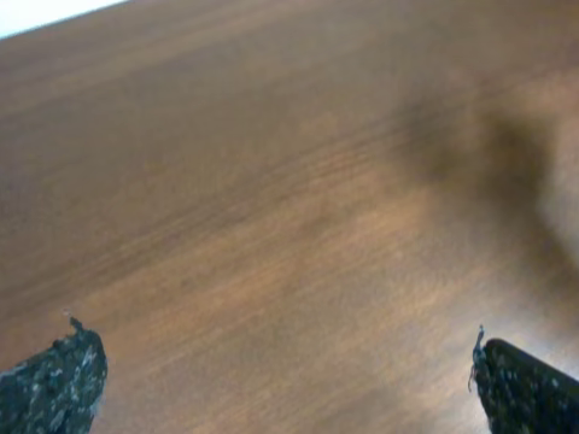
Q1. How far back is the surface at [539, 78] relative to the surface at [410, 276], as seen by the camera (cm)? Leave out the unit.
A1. 11.5

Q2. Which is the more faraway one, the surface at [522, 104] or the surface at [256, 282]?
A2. surface at [522, 104]

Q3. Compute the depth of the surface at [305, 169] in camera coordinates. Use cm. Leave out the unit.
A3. 45.2

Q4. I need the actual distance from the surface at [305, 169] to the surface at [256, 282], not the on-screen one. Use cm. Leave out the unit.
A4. 14.4

